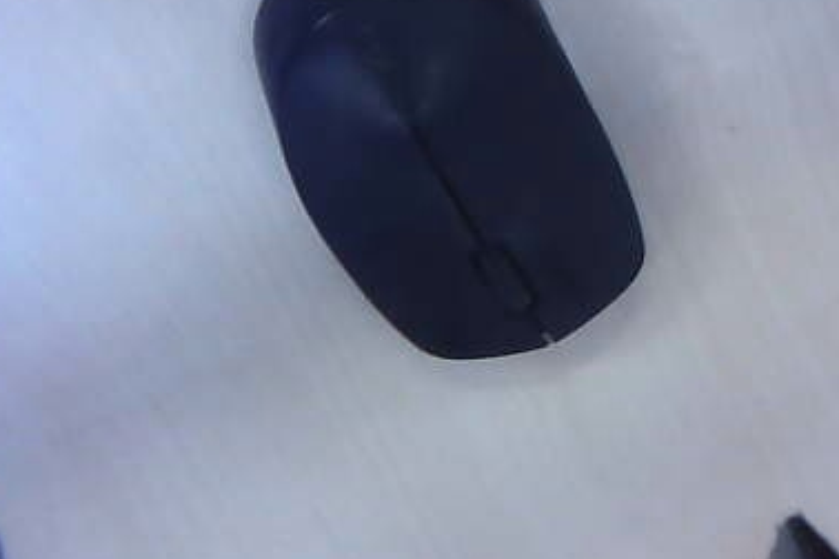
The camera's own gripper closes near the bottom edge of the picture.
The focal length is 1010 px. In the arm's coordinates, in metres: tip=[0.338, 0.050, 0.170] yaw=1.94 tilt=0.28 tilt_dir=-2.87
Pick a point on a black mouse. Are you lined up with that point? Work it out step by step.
Black mouse: at (456, 171)
Going straight down, the gripper lands at: (429, 187)
Error right in the image ≈ 0.006 m
Error up in the image ≈ 0.003 m
Image right, in the arm's axes = (cos(yaw), sin(yaw)) = (cos(1.94), sin(1.94)) = (-0.361, 0.933)
Image up, in the arm's axes = (-sin(yaw), cos(yaw)) = (-0.933, -0.361)
Move = error right * image right + error up * image up = 0.006 * (-0.361, 0.933) + 0.003 * (-0.933, -0.361) = (-0.005, 0.005) m
Target = tip + move = (0.338, 0.050) + (-0.005, 0.005) = (0.333, 0.055) m
Distance to move = sqrt((-0.005)^2 + 0.005^2) = 0.007 m
Lined up (within 0.02 m)? 0.007 < 0.02, so yes
